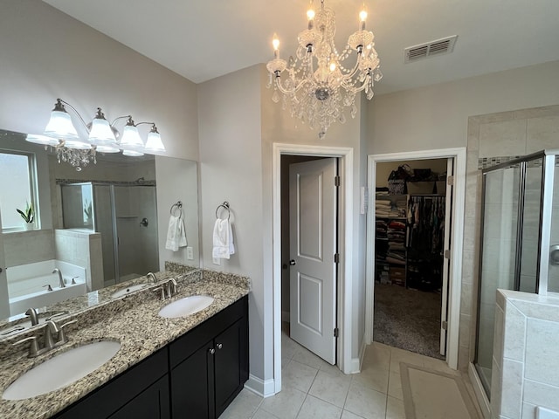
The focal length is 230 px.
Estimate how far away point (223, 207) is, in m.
2.021
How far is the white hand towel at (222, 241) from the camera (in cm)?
193.8
